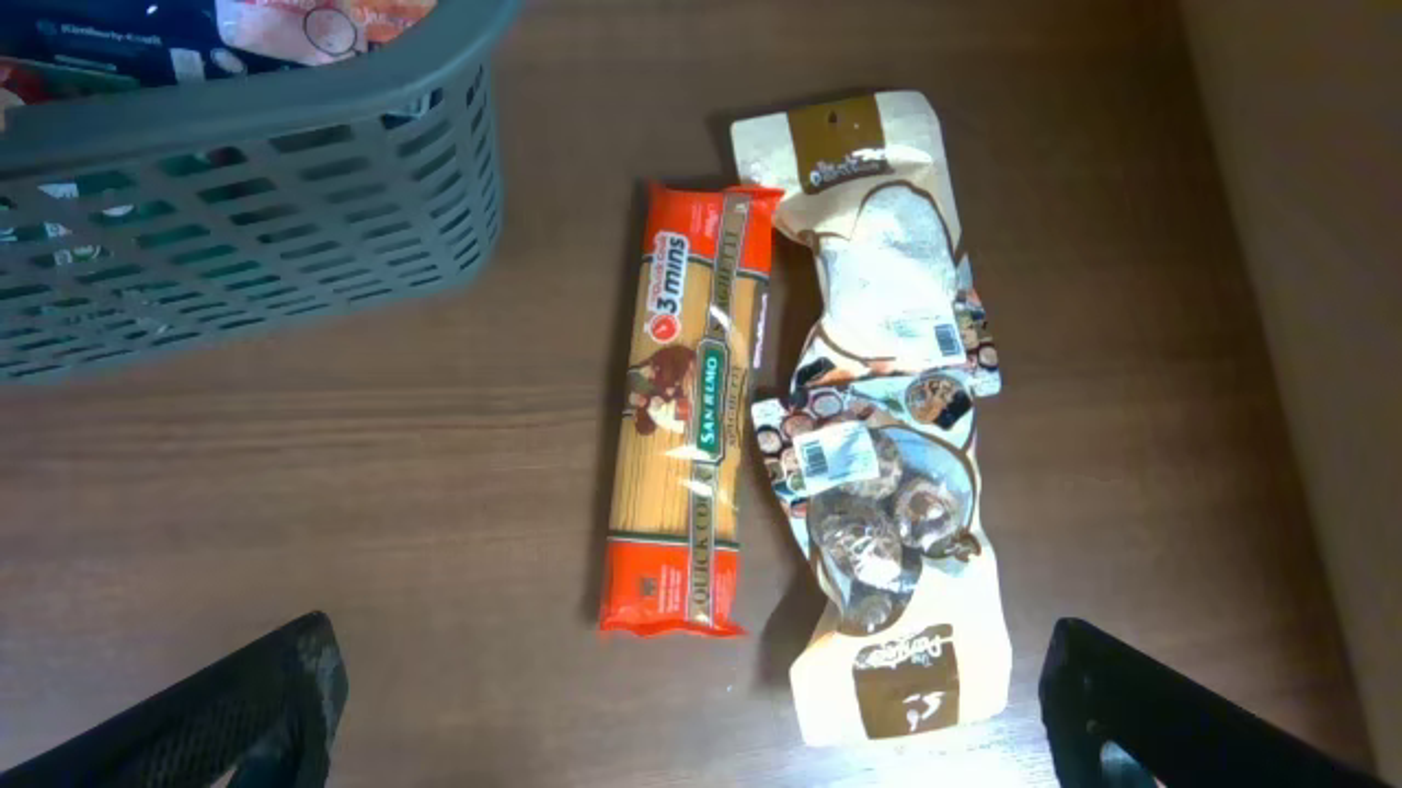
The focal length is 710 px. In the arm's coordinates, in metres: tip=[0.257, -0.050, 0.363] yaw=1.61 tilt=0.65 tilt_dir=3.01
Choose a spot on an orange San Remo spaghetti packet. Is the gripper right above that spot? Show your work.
Orange San Remo spaghetti packet: at (697, 318)
Spot straight below the gripper: (623, 569)
Gap right in the picture ≈ 0.043 m
Gap up in the picture ≈ 0.158 m
Picture right, in the arm's axes = (cos(yaw), sin(yaw)) = (cos(1.61), sin(1.61)) = (-0.039, 0.999)
Picture up, in the arm's axes = (-sin(yaw), cos(yaw)) = (-0.999, -0.039)
Move = gap right · picture right + gap up · picture up = 0.043 · (-0.039, 0.999) + 0.158 · (-0.999, -0.039) = (-0.160, 0.037) m
Target = tip + move = (0.257, -0.050) + (-0.160, 0.037) = (0.097, -0.013) m
Length of the move = √((-0.160)² + 0.037²) = 0.164 m
Lined up (within 0.02 m)? 0.164 ≥ 0.02, so no
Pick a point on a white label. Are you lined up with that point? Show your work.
White label: at (835, 449)
Spot straight below the gripper: (623, 569)
Gap right in the picture ≈ 0.136 m
Gap up in the picture ≈ 0.077 m
Picture right, in the arm's axes = (cos(yaw), sin(yaw)) = (cos(1.61), sin(1.61)) = (-0.039, 0.999)
Picture up, in the arm's axes = (-sin(yaw), cos(yaw)) = (-0.999, -0.039)
Move = gap right · picture right + gap up · picture up = 0.136 · (-0.039, 0.999) + 0.077 · (-0.999, -0.039) = (-0.082, 0.133) m
Target = tip + move = (0.257, -0.050) + (-0.082, 0.133) = (0.175, 0.083) m
Length of the move = √((-0.082)² + 0.133²) = 0.156 m
Lined up (within 0.02 m)? 0.156 ≥ 0.02, so no
